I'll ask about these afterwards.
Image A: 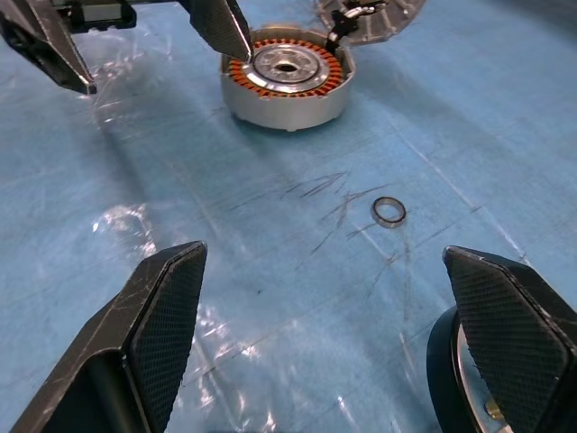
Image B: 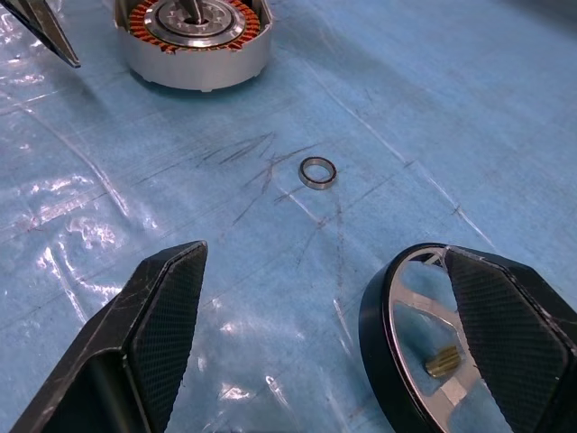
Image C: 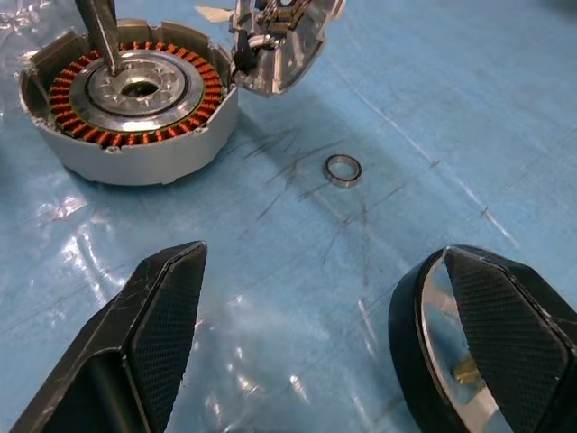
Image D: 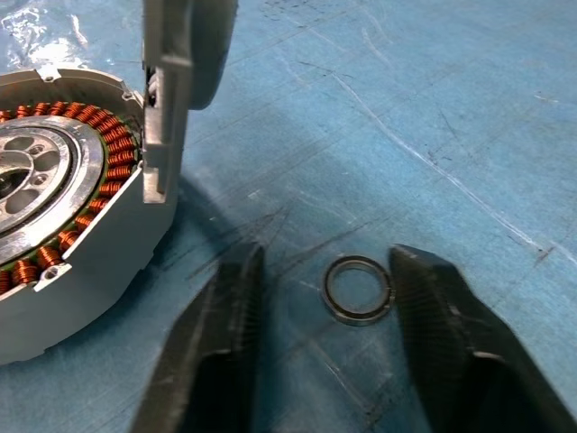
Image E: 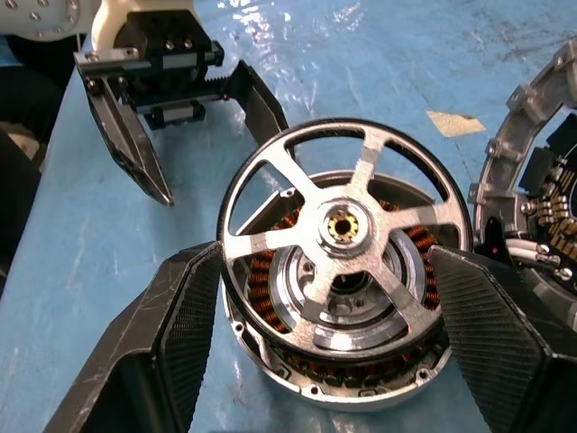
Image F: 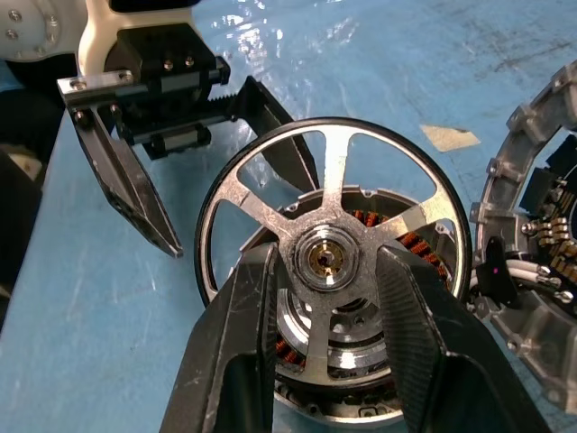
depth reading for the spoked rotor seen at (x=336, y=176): 10.3 cm.
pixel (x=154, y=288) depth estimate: 18.7 cm.
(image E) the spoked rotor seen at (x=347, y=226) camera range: 11.9 cm.
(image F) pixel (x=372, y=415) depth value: 10.4 cm.
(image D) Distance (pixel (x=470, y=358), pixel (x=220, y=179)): 9.6 cm.
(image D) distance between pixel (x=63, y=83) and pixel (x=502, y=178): 15.5 cm.
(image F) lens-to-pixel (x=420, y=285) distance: 7.3 cm.
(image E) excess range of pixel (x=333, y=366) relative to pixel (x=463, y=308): 2.7 cm.
